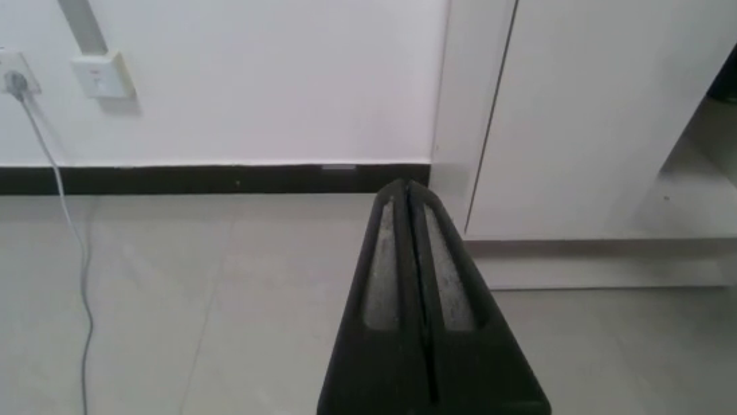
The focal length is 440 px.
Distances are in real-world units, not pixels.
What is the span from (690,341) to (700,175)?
0.307 m

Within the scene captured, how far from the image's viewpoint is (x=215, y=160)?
2.949 feet

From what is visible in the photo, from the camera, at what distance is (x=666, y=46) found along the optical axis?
1.594 feet

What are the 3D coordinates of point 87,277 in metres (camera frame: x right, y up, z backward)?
(-0.520, -0.129, -0.794)

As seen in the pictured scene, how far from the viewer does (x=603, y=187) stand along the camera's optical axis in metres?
0.626

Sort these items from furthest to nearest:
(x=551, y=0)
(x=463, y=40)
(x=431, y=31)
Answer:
(x=431, y=31)
(x=463, y=40)
(x=551, y=0)

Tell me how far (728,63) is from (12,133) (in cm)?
123.4

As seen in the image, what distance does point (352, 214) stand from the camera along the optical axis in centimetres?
91.7

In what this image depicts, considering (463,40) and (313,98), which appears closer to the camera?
(463,40)

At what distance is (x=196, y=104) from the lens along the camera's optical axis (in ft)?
2.676

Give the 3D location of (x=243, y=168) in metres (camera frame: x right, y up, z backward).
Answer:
(-0.261, 0.080, -0.903)

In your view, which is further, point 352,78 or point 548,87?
point 352,78

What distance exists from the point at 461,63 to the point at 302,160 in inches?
15.76

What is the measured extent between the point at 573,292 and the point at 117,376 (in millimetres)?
795

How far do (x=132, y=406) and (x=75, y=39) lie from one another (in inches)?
23.33

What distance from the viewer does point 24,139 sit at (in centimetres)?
84.5

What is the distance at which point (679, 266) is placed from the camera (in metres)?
0.820

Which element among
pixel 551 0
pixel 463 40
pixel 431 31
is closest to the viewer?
pixel 551 0

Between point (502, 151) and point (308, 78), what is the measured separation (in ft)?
1.302

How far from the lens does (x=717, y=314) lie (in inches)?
30.76

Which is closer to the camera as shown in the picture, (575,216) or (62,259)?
(575,216)

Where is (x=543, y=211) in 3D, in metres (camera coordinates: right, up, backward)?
(0.260, -0.006, -0.652)

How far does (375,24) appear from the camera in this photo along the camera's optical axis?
735mm
